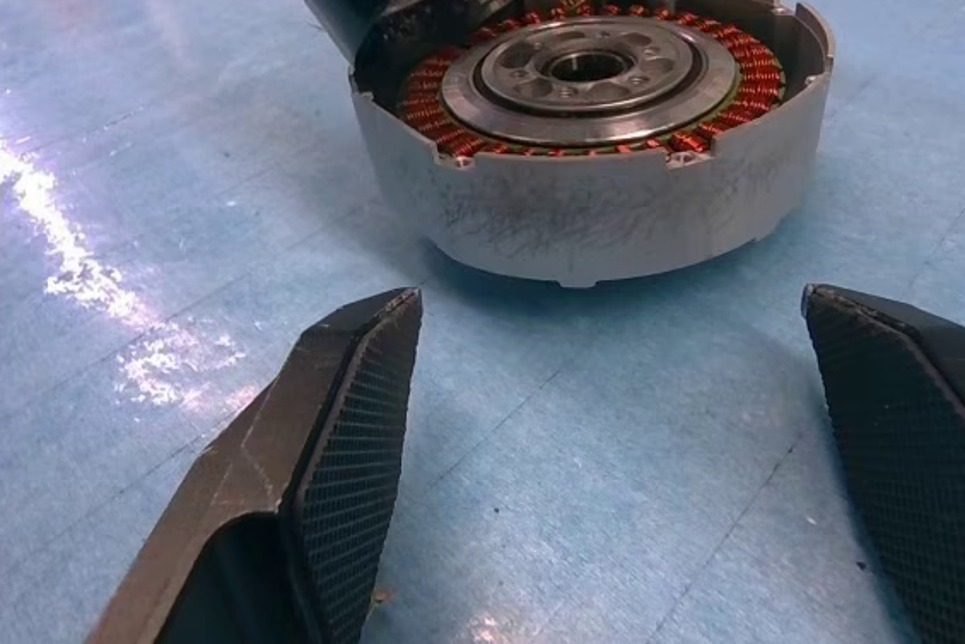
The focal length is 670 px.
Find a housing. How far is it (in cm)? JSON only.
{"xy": [590, 164], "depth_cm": 9.9}
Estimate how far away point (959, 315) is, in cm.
11.9
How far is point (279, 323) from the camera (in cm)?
13.3
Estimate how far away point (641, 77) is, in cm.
12.9
